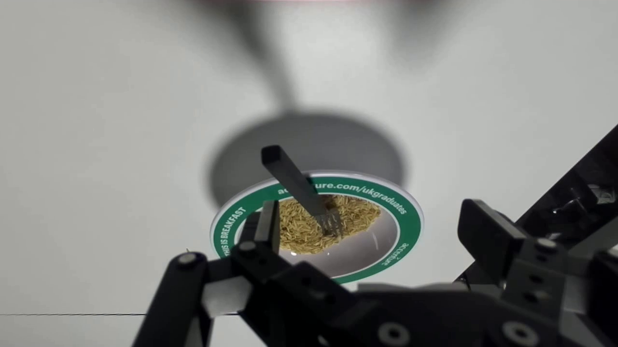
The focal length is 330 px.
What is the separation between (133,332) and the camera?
0.53 meters

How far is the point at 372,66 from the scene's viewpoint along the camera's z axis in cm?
20.3

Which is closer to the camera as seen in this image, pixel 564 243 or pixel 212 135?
pixel 212 135

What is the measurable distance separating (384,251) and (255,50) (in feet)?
0.64

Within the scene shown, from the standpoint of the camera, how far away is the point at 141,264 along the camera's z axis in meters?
0.37

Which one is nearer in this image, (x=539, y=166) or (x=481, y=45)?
(x=481, y=45)

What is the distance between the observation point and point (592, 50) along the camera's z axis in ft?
0.66

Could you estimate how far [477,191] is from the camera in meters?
0.30

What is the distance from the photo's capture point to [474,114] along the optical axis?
235mm

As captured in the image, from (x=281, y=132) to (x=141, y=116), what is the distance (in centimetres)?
9.5

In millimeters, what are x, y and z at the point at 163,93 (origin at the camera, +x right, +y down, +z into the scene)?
(-89, -51, 210)

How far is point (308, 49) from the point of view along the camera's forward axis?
19.3 centimetres

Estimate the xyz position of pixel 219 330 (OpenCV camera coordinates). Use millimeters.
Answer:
(-137, 256, 536)

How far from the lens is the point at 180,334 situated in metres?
0.08

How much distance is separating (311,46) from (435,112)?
0.10 meters

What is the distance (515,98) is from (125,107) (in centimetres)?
26.1

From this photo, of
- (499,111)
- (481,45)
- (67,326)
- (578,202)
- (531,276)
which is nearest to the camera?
(531,276)
